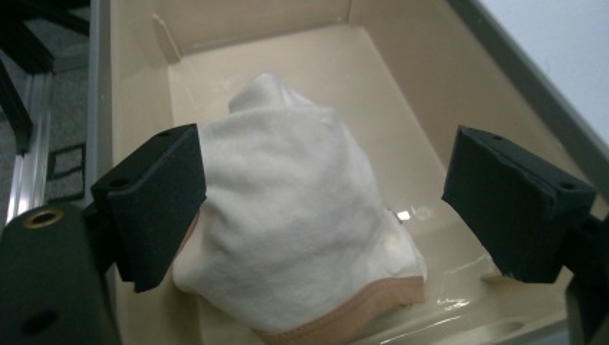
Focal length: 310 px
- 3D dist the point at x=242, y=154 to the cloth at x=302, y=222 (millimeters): 33
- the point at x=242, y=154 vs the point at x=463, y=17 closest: point at x=242, y=154
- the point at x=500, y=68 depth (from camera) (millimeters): 154
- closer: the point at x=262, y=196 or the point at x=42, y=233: point at x=42, y=233
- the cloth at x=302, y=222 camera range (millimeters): 109
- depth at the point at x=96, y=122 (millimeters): 123
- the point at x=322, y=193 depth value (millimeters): 116
